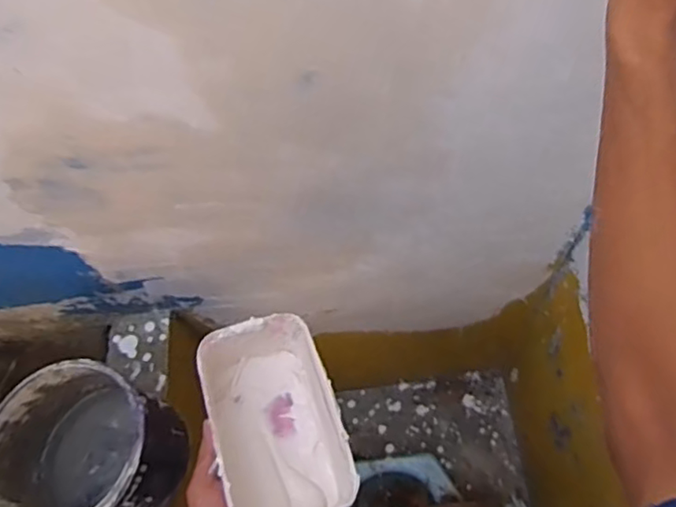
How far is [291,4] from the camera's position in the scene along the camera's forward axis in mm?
417

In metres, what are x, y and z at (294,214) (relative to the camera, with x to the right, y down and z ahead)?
(-0.052, -0.049, 0.721)

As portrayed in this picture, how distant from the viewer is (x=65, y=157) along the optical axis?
22.98 inches

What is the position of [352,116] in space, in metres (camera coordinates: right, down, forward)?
(0.014, -0.131, 0.551)

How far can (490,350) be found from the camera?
165.2 cm

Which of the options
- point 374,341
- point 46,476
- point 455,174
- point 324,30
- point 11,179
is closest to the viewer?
point 324,30

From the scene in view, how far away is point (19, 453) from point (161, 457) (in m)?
0.17

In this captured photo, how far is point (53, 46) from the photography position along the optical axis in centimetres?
45.3

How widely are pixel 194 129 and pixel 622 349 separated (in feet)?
1.29

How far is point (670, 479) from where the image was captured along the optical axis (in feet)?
1.02

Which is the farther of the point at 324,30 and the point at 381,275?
the point at 381,275

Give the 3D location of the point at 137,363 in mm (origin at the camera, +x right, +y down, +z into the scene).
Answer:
(-305, 164, 957)

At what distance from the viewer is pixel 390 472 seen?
1.58 meters

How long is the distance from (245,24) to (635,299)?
12.74 inches

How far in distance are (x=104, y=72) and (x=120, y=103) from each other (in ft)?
0.12

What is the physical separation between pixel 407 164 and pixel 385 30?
0.22 meters

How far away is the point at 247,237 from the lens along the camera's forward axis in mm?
765

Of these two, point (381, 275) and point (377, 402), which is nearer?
point (381, 275)

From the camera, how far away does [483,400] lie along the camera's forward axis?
1632mm

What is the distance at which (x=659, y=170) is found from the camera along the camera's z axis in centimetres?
30.7

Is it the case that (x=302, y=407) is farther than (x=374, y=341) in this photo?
No

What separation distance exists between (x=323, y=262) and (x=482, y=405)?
94.7cm

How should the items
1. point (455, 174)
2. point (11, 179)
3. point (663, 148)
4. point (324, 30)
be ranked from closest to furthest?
point (663, 148) < point (324, 30) < point (11, 179) < point (455, 174)
